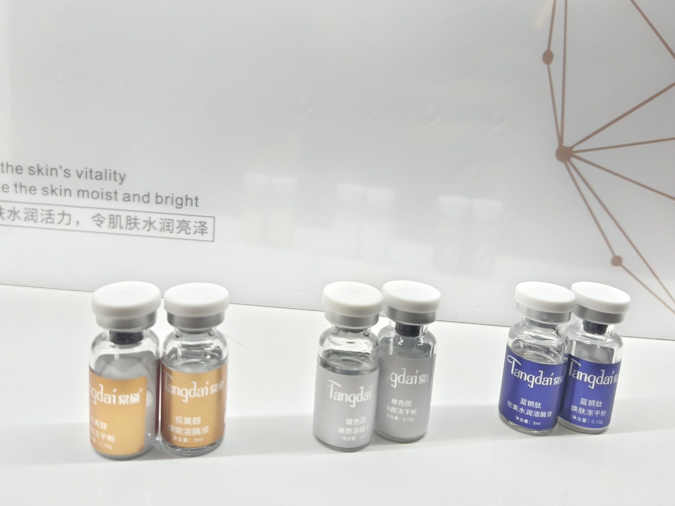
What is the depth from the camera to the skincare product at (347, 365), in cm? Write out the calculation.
Edge pixels: (354, 281), (342, 449)
Actual size across the view ≈ 4.5 cm
Size in pixels = √((354 - 342)² + (449 - 281)²) = 168 px
Focal length ≈ 530 px
Depth = focal length · actual size / size in pixels = 530 · 4.5 / 168 = 14.2 cm
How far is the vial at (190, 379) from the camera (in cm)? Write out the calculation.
Edge pixels: (197, 282), (193, 455)
Actual size across the view ≈ 4.4 cm
Size in pixels = √((197 - 193)² + (455 - 282)²) = 173 px
Depth = focal length · actual size / size in pixels = 530 · 4.4 / 173 = 13.5 cm
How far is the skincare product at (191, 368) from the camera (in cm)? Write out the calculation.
Edge pixels: (197, 282), (194, 455)
Actual size across the view ≈ 4.5 cm
Size in pixels = √((197 - 194)² + (455 - 282)²) = 173 px
Depth = focal length · actual size / size in pixels = 530 · 4.5 / 173 = 13.8 cm
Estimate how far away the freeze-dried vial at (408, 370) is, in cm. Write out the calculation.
Edge pixels: (412, 281), (399, 441)
Actual size across the view ≈ 4.5 cm
Size in pixels = √((412 - 399)² + (441 - 281)²) = 161 px
Depth = focal length · actual size / size in pixels = 530 · 4.5 / 161 = 14.8 cm
